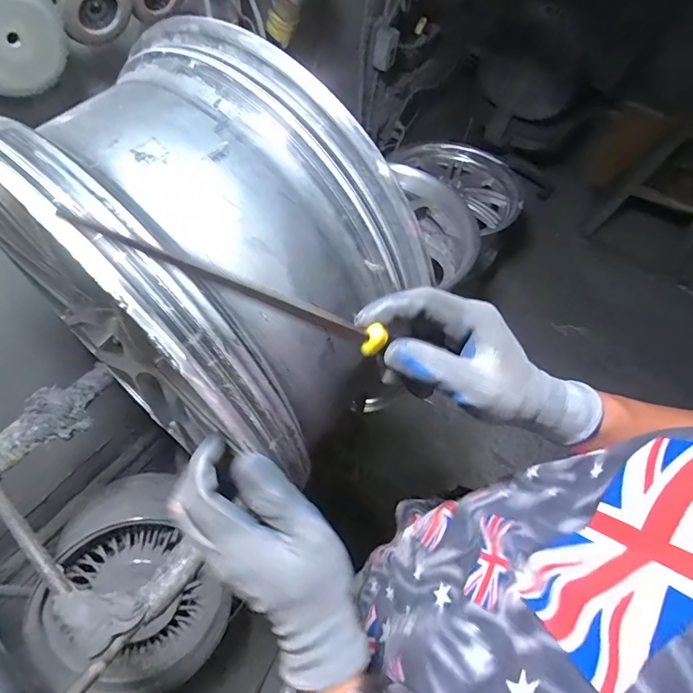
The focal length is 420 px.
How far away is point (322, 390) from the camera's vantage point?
0.388m

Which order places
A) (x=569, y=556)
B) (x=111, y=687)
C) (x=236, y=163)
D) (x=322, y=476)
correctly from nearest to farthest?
1. (x=569, y=556)
2. (x=236, y=163)
3. (x=111, y=687)
4. (x=322, y=476)

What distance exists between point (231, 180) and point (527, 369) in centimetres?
26.0

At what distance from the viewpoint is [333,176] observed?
335 mm

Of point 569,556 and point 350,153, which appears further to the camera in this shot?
point 350,153

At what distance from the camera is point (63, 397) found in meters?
0.621

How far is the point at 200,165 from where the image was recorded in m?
0.303

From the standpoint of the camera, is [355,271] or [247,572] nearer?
[247,572]

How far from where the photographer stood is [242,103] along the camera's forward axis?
1.057ft

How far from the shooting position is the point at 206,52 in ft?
1.092

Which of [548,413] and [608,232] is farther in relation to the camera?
[608,232]

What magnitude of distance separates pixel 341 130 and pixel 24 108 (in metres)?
0.488

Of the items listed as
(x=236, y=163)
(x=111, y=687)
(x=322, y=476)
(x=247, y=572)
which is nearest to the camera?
(x=247, y=572)

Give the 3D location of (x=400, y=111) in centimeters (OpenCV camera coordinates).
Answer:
(17.4, -78.2, 133.6)

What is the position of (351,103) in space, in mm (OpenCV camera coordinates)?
(12, -726, 1182)

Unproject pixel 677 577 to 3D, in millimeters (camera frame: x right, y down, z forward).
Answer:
(134, 92, 198)

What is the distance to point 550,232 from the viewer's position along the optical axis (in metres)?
1.673

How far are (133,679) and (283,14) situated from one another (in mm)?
1311

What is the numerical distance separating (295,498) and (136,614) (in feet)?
1.251

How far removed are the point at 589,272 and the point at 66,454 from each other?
1.835 m

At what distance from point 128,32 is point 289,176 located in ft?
1.636

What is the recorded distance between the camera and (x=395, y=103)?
50.99 inches

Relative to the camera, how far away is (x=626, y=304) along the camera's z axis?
1.707 m
